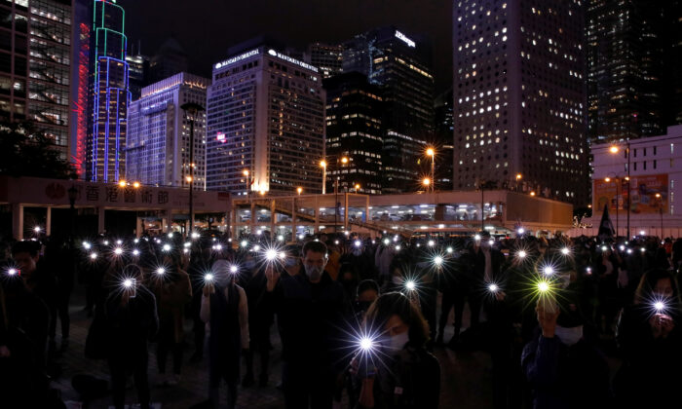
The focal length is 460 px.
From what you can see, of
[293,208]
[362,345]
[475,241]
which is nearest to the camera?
[362,345]

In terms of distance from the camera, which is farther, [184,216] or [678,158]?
[678,158]

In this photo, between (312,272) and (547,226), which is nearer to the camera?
(312,272)

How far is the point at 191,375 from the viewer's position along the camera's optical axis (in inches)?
277

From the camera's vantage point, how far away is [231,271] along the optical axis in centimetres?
583

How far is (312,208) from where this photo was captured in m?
72.0

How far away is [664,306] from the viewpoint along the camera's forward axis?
12.4ft

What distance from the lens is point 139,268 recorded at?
5.58 m

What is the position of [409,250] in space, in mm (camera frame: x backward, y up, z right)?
(-13367, -1331, 1976)

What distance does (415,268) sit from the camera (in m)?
8.14

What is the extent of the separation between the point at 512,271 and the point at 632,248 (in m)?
9.87

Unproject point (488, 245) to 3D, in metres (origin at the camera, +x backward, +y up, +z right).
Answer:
(-9.18, -0.82, 2.92)

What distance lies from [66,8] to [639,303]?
315 ft

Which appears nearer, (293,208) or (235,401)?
(235,401)

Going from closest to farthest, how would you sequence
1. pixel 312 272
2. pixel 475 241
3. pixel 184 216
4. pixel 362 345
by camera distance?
pixel 362 345
pixel 312 272
pixel 475 241
pixel 184 216

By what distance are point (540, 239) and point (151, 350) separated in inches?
421

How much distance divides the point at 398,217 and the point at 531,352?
65.7 m

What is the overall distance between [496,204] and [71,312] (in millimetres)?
55101

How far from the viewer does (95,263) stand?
1014cm

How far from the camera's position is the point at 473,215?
207 feet

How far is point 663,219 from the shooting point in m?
65.8

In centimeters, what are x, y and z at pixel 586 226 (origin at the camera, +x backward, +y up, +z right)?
(-7912, -373, 4172)

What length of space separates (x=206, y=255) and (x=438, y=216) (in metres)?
55.2
